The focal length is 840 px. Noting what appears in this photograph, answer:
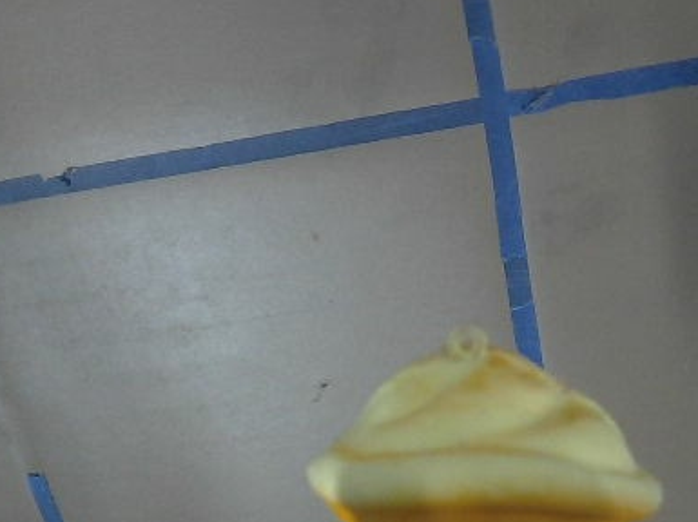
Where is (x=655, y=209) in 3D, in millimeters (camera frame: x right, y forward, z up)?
(122, 329, 21)

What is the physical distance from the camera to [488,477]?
0.391ft

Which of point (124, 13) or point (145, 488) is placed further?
point (145, 488)

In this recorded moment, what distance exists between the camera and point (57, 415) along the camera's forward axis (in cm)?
40.6

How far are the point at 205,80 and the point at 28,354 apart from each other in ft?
0.509

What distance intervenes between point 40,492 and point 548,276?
0.270 m

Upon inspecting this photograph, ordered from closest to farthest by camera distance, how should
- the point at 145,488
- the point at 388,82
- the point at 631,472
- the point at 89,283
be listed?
the point at 631,472
the point at 388,82
the point at 89,283
the point at 145,488

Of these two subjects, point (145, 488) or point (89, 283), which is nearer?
point (89, 283)

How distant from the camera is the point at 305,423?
0.387 m

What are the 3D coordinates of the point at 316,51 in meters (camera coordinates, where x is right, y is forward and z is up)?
(-0.012, 0.330, 0.080)

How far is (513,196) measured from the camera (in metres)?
0.337

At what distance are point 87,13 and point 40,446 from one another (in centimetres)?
20.5

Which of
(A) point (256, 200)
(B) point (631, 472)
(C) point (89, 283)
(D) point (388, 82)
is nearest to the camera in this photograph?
(B) point (631, 472)

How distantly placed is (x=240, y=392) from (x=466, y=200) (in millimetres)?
137

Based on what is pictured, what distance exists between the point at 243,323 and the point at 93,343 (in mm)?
71

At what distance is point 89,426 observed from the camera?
1.330ft

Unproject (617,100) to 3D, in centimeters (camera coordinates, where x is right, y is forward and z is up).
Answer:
(10.2, 31.8, 6.1)

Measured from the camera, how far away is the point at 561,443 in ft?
0.391

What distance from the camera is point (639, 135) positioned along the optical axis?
32.1cm

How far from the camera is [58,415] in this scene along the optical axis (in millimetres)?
406

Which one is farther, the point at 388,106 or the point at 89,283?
the point at 89,283

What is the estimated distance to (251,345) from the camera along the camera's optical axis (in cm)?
37.8

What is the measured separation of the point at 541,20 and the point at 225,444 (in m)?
0.234
